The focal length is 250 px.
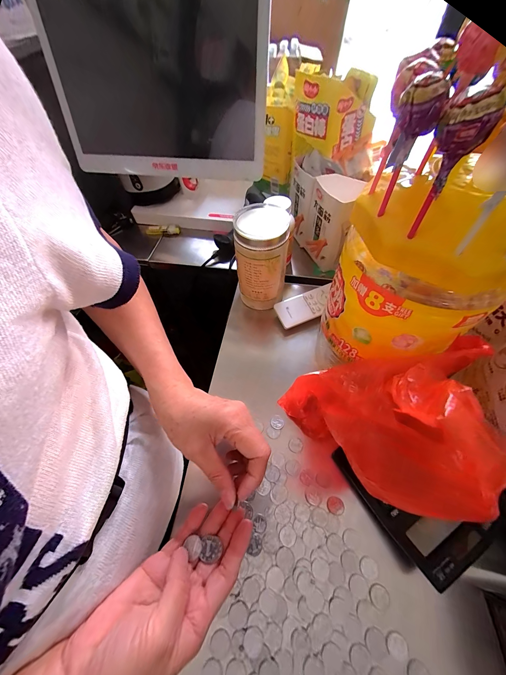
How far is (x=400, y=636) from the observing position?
0.754ft

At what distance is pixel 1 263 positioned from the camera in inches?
4.43

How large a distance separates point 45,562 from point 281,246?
1.182 feet

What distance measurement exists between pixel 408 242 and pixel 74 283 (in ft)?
0.729

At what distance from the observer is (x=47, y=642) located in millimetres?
172

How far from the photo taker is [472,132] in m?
0.114

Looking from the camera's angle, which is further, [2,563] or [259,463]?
[259,463]

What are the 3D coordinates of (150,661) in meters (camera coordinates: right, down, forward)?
(-0.064, 0.203, 0.157)

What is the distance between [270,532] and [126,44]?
168.7 cm

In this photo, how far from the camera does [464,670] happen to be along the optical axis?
8.71 inches

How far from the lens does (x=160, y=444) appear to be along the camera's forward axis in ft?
0.895

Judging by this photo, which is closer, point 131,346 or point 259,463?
point 259,463

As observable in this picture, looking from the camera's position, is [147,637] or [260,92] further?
[260,92]

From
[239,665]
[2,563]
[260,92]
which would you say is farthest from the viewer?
[260,92]

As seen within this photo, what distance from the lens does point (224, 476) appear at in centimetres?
22.0

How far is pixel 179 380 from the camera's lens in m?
0.257

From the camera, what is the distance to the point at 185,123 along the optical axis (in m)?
1.315

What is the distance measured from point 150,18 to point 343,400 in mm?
1656

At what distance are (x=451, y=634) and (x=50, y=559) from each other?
34.9 cm

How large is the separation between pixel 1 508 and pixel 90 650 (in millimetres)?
142

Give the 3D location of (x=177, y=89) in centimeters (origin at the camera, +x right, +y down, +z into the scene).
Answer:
(-36.7, -120.0, 120.8)

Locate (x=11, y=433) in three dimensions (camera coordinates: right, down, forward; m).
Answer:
(-0.113, 0.045, 0.117)

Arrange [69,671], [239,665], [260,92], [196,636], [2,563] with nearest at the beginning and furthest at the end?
[2,563], [69,671], [196,636], [239,665], [260,92]
